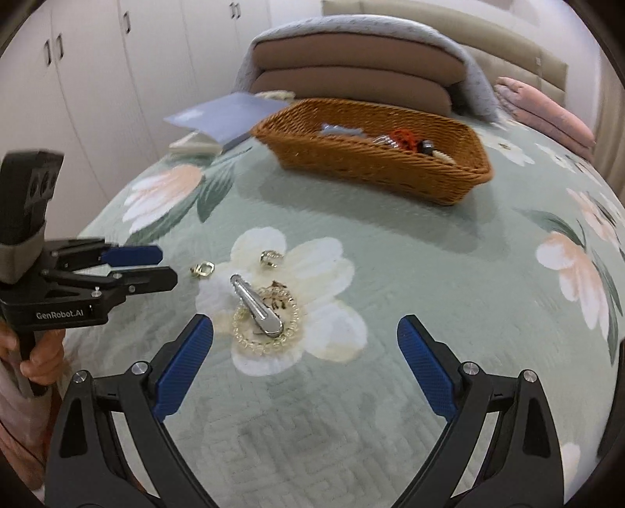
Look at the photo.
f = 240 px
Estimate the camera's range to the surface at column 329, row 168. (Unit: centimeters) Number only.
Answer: 28.2
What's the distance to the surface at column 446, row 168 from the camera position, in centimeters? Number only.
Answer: 18.7
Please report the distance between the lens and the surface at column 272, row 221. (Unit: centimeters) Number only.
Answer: 24.6
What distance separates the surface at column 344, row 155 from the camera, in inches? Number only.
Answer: 9.8
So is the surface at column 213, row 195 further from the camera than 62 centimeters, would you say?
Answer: Nope
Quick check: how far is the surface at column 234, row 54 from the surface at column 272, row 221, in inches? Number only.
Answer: 68.7
